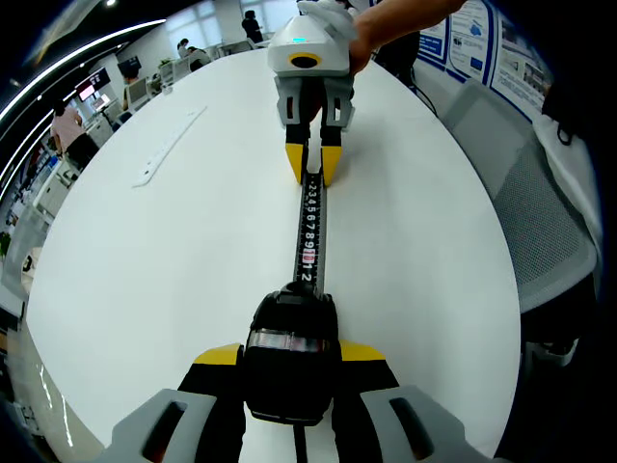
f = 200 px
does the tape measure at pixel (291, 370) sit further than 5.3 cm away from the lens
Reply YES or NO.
YES
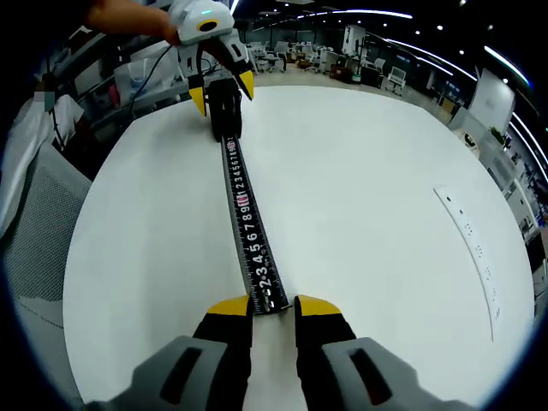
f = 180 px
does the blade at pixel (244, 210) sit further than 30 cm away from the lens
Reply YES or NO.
NO
